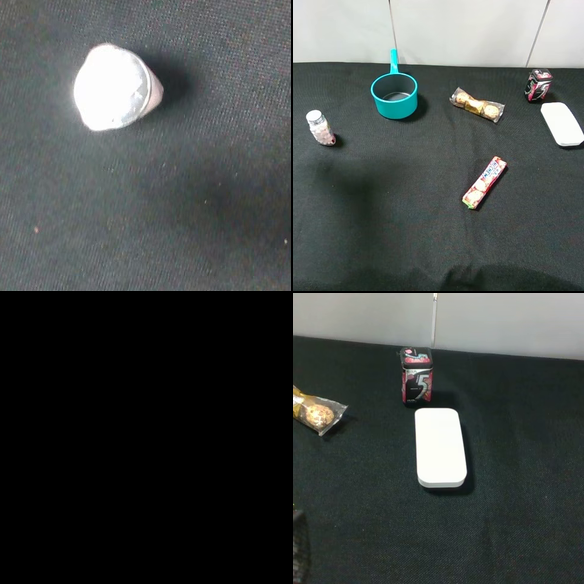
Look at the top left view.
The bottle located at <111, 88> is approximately 3.7cm in width.
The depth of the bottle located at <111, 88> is 22.9cm.
